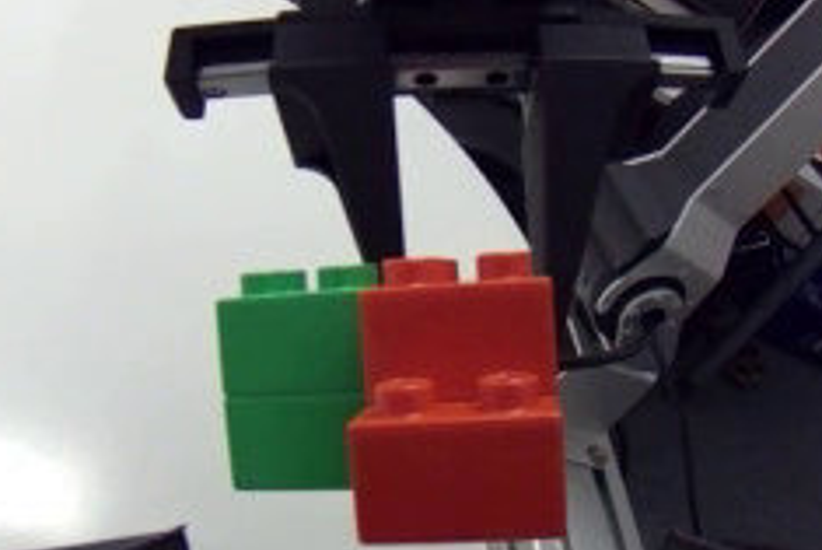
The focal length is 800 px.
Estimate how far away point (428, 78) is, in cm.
21.4
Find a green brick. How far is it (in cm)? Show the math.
Pixel: (288, 425)
Opposite edges: (292, 397), (292, 488)
Apparent size = 488 - 397 = 91 px
True size ~ 1.8 cm
Distance from the camera = focal length * true size / apparent size = 800 * 1.8 / 91 = 15.8 cm
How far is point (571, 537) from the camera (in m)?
0.399
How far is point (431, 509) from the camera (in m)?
0.116
